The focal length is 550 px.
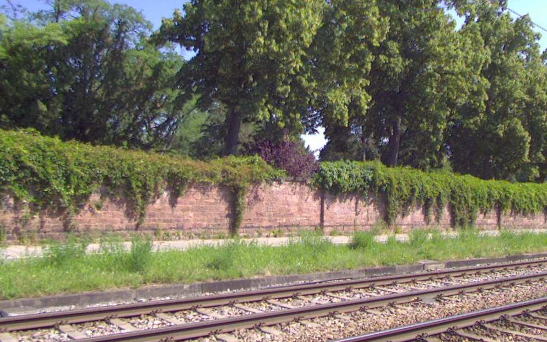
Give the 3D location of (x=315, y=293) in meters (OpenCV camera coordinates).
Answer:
(0.73, 2.03, 9.25)

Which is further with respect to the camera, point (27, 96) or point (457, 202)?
point (457, 202)

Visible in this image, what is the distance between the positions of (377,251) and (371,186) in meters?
10.3

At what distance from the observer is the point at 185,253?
400 inches

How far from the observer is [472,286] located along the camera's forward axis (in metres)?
9.80

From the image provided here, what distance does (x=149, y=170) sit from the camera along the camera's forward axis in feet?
53.1

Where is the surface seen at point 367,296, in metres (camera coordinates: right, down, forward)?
(1.60, 2.05, 9.13)

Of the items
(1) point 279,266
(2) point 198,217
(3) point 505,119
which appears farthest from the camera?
(3) point 505,119

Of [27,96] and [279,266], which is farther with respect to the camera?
[27,96]

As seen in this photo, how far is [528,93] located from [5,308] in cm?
3548

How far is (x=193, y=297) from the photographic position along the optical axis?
785cm

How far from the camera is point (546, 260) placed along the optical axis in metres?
14.9

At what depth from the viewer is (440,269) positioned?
1293 centimetres

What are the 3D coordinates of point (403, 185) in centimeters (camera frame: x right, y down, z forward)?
(579, 66, 2418)

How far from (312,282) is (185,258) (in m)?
2.41

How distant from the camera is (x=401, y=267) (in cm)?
1204

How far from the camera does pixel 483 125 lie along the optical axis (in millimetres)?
35386

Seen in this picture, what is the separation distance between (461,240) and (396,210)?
992cm

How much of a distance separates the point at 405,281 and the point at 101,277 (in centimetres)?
589

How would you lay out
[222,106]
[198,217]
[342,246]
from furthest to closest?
[222,106], [198,217], [342,246]

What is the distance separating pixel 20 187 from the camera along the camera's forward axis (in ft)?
44.9

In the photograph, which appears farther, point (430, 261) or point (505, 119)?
point (505, 119)

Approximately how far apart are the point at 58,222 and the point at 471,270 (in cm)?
1050
